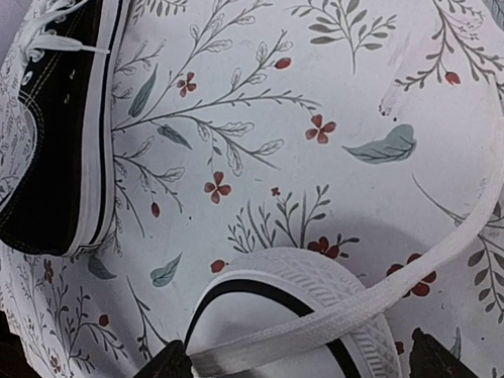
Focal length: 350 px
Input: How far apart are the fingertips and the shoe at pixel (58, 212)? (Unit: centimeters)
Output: My estimate: 15cm.
